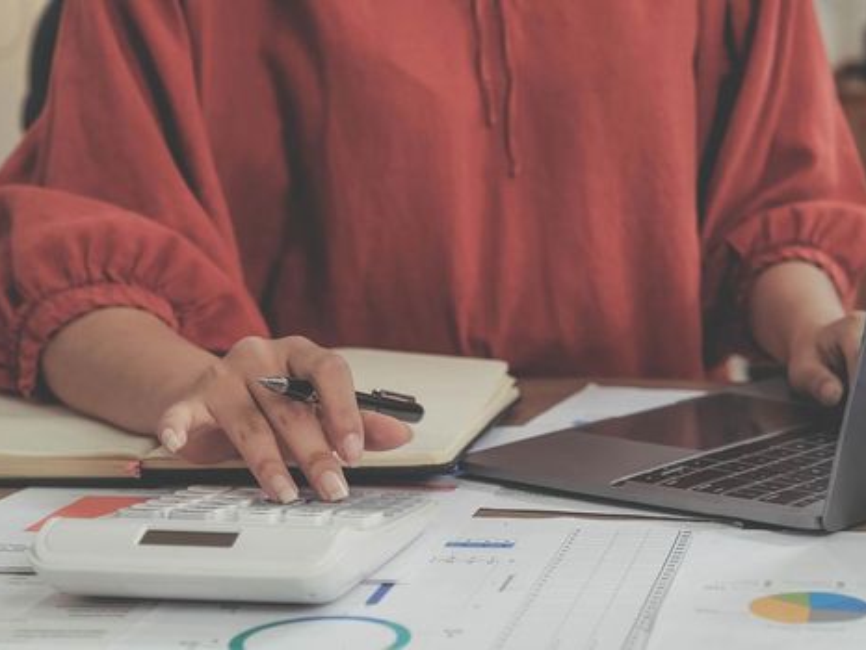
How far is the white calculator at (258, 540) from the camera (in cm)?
70.1
